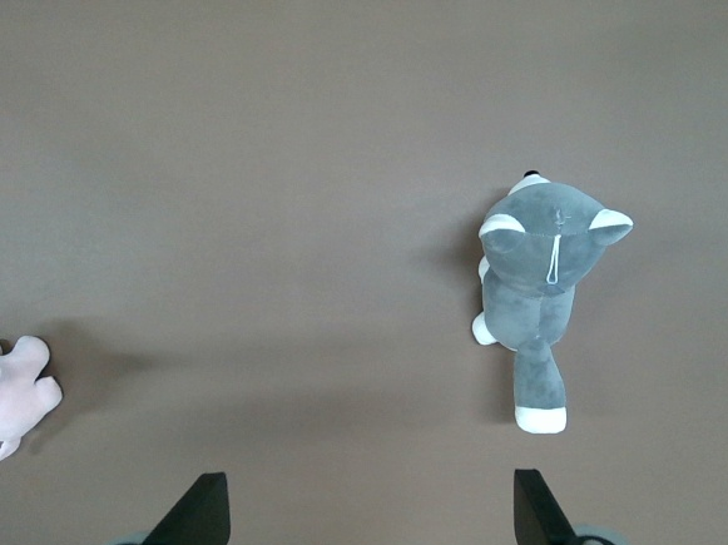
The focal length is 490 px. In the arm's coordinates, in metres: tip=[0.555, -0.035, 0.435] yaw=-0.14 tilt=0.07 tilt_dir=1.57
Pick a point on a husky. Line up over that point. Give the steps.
Husky: at (548, 302)
Where the gripper would land: (395, 333)
Offset right in the image ≈ 0.158 m
Offset up in the image ≈ 0.041 m
Image right, in the arm's axes = (cos(yaw), sin(yaw)) = (cos(-0.14), sin(-0.14)) = (0.990, -0.140)
Image up, in the arm's axes = (-sin(yaw), cos(yaw)) = (0.140, 0.990)
Move = offset right · image right + offset up · image up = 0.158 · (0.990, -0.140) + 0.041 · (0.140, 0.990) = (0.162, 0.018) m
Target = tip + move = (0.555, -0.035) + (0.162, 0.018) = (0.717, -0.017) m
Distance to move = √(0.162² + 0.018²) = 0.163 m
Lined up to begin with (within 0.02 m)? 0.163 ≥ 0.02, so no
